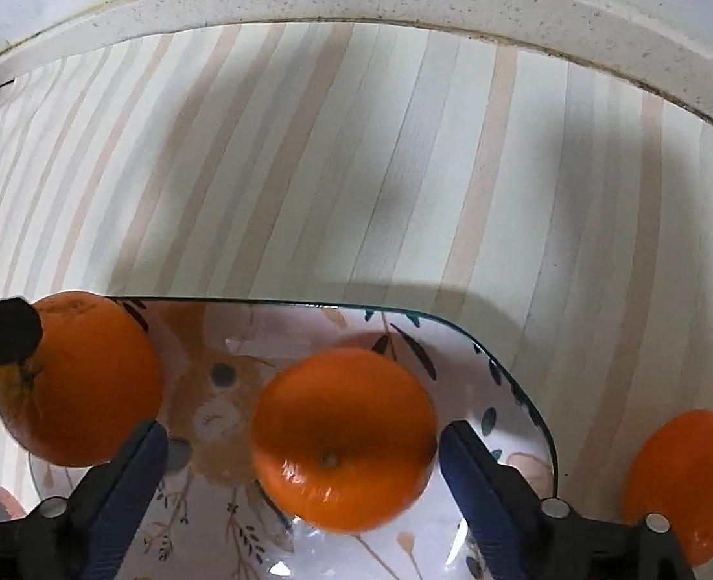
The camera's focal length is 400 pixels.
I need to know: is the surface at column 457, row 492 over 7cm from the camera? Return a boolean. true
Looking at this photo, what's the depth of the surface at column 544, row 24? Around 15.7cm.
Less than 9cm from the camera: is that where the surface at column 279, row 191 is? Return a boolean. false
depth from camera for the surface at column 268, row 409 It's 11.7cm away.
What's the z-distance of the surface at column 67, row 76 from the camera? Its depth is about 27.0cm.
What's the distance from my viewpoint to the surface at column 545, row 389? Roughly 14.9cm.
